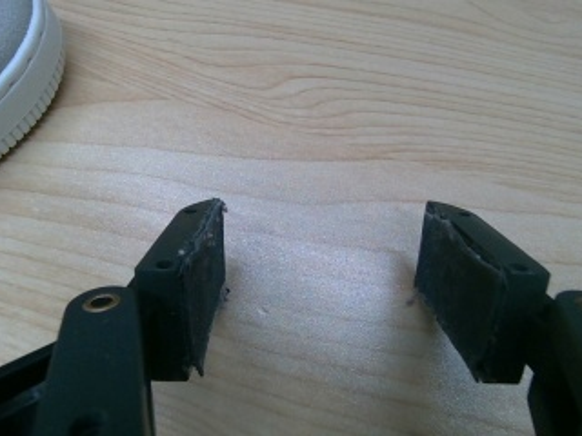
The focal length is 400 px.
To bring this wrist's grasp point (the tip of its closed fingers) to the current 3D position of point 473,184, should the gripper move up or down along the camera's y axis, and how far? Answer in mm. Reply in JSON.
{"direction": "up", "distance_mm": 19}

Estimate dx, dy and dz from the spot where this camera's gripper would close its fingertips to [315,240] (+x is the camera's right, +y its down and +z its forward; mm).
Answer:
(-2, -2, 0)

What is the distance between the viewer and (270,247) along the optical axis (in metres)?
0.11

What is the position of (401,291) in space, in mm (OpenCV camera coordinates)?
(29, 20, 105)

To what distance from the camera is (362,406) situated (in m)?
0.09

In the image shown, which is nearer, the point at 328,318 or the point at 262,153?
the point at 328,318

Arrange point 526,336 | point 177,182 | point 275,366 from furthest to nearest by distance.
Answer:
1. point 177,182
2. point 275,366
3. point 526,336

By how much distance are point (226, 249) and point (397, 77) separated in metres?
0.09

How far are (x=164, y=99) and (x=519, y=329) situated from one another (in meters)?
0.12

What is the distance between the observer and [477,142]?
13.1 centimetres

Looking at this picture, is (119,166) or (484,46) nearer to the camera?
(119,166)

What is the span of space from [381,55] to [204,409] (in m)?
0.13

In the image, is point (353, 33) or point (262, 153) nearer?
point (262, 153)

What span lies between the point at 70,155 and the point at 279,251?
7.6 cm

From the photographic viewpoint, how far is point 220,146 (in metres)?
0.13

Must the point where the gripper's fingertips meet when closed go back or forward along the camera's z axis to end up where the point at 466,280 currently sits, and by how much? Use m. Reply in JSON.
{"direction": "back", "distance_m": 0.037}

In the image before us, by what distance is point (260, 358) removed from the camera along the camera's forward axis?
0.317 feet

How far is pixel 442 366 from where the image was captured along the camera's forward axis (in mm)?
96

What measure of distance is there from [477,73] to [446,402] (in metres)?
0.12

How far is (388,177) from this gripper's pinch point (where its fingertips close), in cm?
3.3

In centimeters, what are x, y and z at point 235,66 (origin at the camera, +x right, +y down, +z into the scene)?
(-2.1, -5.7, 14.7)

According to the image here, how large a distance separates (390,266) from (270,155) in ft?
0.17

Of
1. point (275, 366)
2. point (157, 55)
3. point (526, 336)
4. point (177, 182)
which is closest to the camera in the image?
point (526, 336)

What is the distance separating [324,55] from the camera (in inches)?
5.94

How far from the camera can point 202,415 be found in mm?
90

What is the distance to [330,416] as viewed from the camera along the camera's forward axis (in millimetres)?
91

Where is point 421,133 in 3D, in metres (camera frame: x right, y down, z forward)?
(0.044, -0.028, 0.132)
